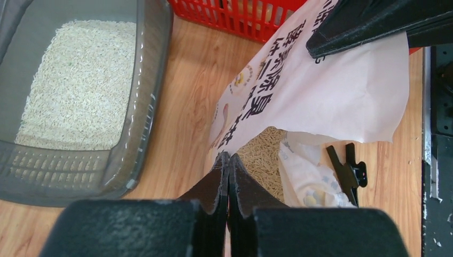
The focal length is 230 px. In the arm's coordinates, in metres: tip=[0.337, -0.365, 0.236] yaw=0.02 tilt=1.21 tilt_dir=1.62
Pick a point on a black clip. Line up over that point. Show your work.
Black clip: pixel (351, 171)
Going straight down, the gripper lands at: (240, 186)
Error right in the picture ≈ 0.157 m
Error up in the picture ≈ 0.018 m
Picture right, in the arm's axes = (cos(yaw), sin(yaw)) = (cos(0.02), sin(0.02)) = (1.000, 0.020)
Picture up, in the arm's axes = (-sin(yaw), cos(yaw)) = (-0.020, 1.000)
Move = error right · picture right + error up · picture up = 0.157 · (1.000, 0.020) + 0.018 · (-0.020, 1.000) = (0.157, 0.021) m
New position = tip + move = (0.337, -0.365) + (0.157, 0.021) = (0.494, -0.344) m
Distance to move = √(0.157² + 0.021²) = 0.158 m
Lined up to begin with (within 0.02 m)? 0.158 ≥ 0.02, so no
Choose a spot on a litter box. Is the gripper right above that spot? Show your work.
Litter box: pixel (51, 176)
Going straight down, the gripper lands at: (240, 186)
Error right in the picture ≈ -0.244 m
Error up in the picture ≈ 0.004 m
Picture right, in the arm's axes = (cos(yaw), sin(yaw)) = (cos(0.02), sin(0.02)) = (1.000, 0.020)
Picture up, in the arm's axes = (-sin(yaw), cos(yaw)) = (-0.020, 1.000)
Move = error right · picture right + error up · picture up = -0.244 · (1.000, 0.020) + 0.004 · (-0.020, 1.000) = (-0.244, -0.001) m
New position = tip + move = (0.337, -0.365) + (-0.244, -0.001) = (0.093, -0.366) m
Distance to move = √((-0.244)² + (-0.001)²) = 0.244 m
Lined up (within 0.02 m)? 0.244 ≥ 0.02, so no
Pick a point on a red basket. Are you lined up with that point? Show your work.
Red basket: pixel (254, 24)
Going straight down, the gripper lands at: (240, 186)
Error right in the picture ≈ 0.027 m
Error up in the picture ≈ 0.250 m
Picture right, in the arm's axes = (cos(yaw), sin(yaw)) = (cos(0.02), sin(0.02)) = (1.000, 0.020)
Picture up, in the arm's axes = (-sin(yaw), cos(yaw)) = (-0.020, 1.000)
Move = error right · picture right + error up · picture up = 0.027 · (1.000, 0.020) + 0.250 · (-0.020, 1.000) = (0.022, 0.251) m
New position = tip + move = (0.337, -0.365) + (0.022, 0.251) = (0.359, -0.114) m
Distance to move = √(0.022² + 0.251²) = 0.252 m
Lined up (within 0.02 m)? 0.252 ≥ 0.02, so no
